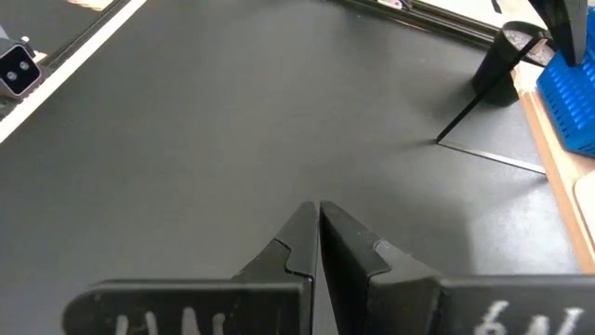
Which one is more distant from the lens: point <24, 128> or point <72, 57>? Return JSON.
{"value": "point <72, 57>"}
Could you estimate how far point <443, 225> is from the camera? Report lengths in centimeters. Roughly is fine. Return JSON.
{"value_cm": 37}
How far does the camera sit from point <89, 174>? Report lengths in centimeters. Roughly is fine. Return JSON.
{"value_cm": 31}
How far is point <527, 246> to point <72, 57>? Report lengths in centimeters. Roughly is fine. Return JSON.
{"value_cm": 63}
Estimate depth: point <59, 301>. Report lengths in centimeters. Roughly is fine. Return JSON.
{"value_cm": 25}
which is nearer, point <527, 246> or point <393, 292>
Return JSON.
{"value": "point <393, 292>"}
